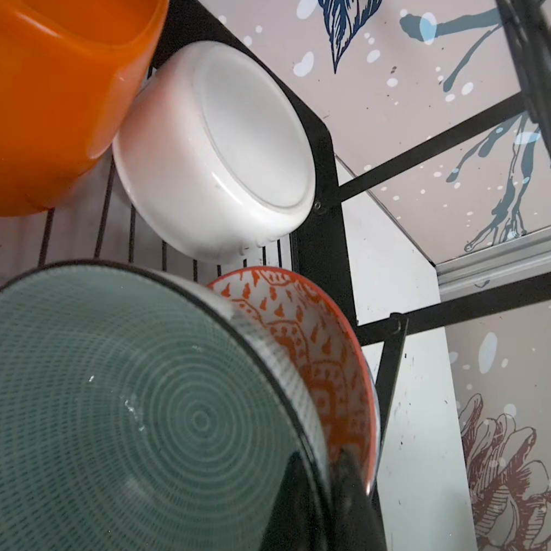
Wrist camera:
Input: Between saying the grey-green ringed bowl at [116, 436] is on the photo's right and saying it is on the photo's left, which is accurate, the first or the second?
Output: the second
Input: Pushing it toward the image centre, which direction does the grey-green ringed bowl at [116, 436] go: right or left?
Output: right
